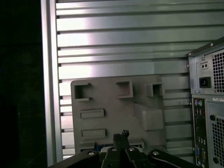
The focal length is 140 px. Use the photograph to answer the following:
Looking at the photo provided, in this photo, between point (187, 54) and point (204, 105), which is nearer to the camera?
point (204, 105)

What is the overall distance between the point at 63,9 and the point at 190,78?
0.36 m

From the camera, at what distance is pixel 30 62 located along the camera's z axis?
3.816ft

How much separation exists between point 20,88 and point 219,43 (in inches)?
52.59

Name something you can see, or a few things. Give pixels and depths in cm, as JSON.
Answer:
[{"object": "grey moulded tray", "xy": [112, 102], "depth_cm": 33.0}]

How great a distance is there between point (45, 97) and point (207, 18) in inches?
17.73

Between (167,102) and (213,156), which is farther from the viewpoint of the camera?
(167,102)

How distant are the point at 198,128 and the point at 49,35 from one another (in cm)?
41.6

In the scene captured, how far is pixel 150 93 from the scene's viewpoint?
0.980 ft

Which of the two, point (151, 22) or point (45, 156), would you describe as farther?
point (45, 156)

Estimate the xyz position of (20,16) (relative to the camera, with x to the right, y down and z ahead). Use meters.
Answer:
(-0.780, -0.587, 1.166)

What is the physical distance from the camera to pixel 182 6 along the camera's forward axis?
0.35 metres

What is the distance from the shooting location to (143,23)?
1.130 feet

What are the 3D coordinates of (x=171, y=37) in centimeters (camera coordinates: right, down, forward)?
(15.0, -12.0, 34.5)

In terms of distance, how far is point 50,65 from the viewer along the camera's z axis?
33.6 centimetres

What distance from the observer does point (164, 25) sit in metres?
0.34

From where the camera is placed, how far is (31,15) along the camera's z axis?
1.17 metres

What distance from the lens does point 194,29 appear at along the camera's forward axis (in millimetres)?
347
